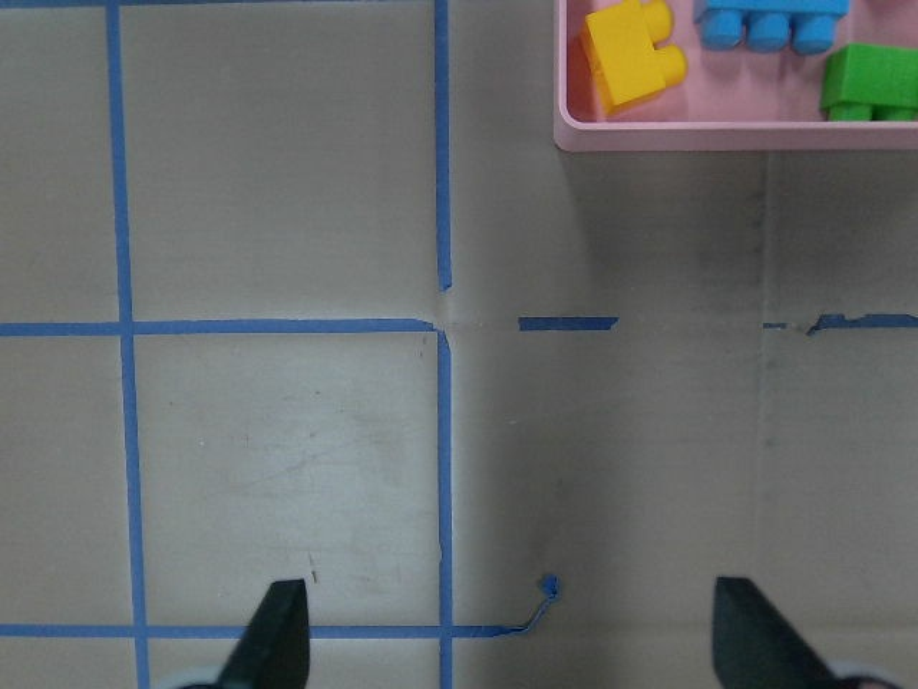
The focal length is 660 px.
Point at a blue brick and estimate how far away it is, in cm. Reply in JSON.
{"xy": [772, 22], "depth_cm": 44.6}
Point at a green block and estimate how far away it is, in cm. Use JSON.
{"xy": [871, 79], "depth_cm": 44.6}
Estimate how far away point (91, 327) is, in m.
0.502
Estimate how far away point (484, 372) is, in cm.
50.1
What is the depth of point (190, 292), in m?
0.499
